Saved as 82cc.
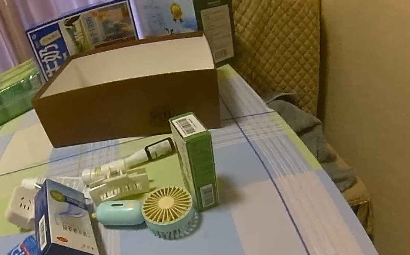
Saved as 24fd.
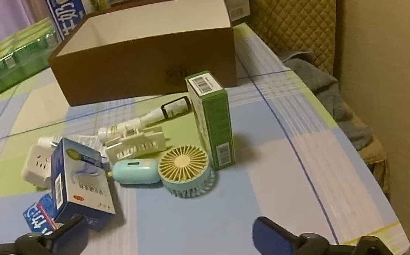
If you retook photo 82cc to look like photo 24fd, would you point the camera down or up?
down

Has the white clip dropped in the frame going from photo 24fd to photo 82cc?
yes

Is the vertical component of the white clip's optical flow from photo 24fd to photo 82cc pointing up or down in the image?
down

